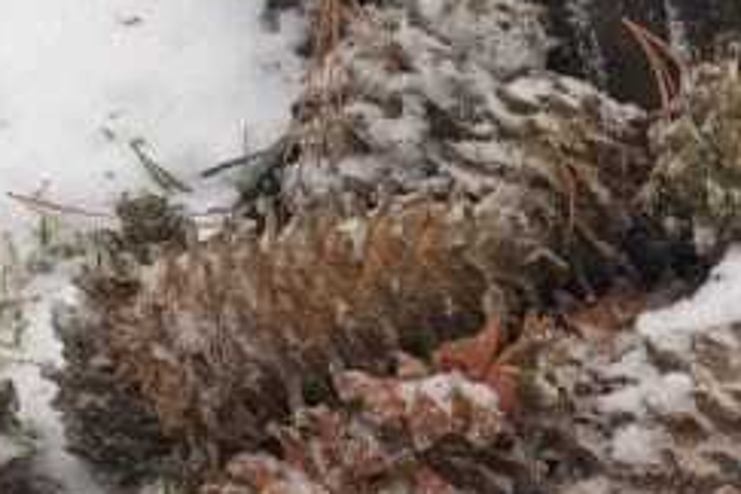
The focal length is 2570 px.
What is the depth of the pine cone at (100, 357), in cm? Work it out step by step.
Opposite edges: (147, 189), (116, 488)
Actual span ≈ 10.8 cm
Span in the image = √((147 − 116)² + (488 − 189)²) = 301 px
Depth = focal length × actual span ÷ span in the image = 2570 × 10.8 ÷ 301 = 92.2 cm
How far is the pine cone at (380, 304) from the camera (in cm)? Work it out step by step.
Opposite edges: (115, 394), (648, 136)
Actual span ≈ 20.1 cm
Span in the image = √((648 − 115)² + (394 − 136)²) = 592 px
Depth = focal length × actual span ÷ span in the image = 2570 × 20.1 ÷ 592 = 87.3 cm
